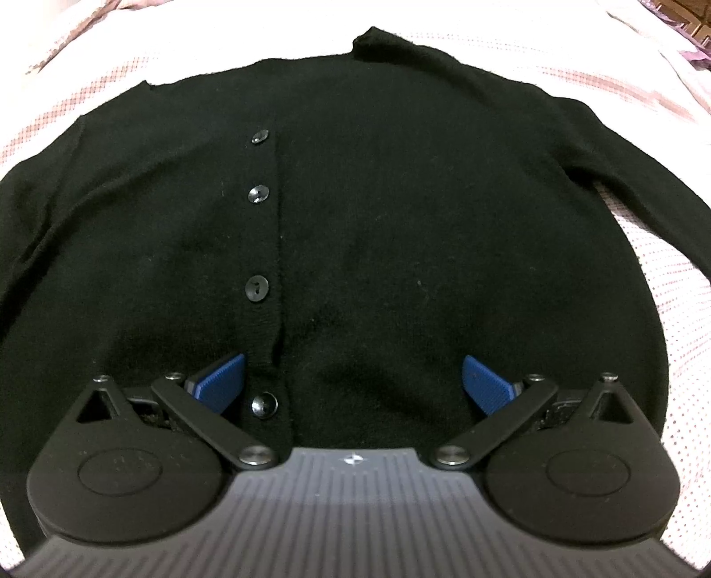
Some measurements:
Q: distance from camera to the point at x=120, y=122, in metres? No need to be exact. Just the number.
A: 0.23
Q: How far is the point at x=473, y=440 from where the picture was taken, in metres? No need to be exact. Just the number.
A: 0.07
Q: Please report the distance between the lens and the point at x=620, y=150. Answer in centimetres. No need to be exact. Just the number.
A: 20
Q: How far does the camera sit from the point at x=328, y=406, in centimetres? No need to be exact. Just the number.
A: 13
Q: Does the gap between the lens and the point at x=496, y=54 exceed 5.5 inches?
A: Yes
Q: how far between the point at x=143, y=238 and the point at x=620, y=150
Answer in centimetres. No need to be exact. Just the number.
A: 37
